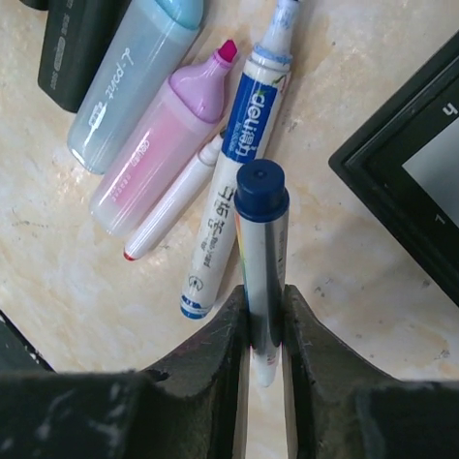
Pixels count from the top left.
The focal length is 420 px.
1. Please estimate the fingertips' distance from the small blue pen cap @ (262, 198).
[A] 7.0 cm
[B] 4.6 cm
[A]
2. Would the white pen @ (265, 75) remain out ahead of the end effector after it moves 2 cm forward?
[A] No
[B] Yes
[B]
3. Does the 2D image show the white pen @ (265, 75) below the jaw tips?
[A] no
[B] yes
[A]
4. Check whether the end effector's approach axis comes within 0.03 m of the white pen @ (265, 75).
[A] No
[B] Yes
[A]
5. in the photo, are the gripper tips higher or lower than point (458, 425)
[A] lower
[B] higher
[B]
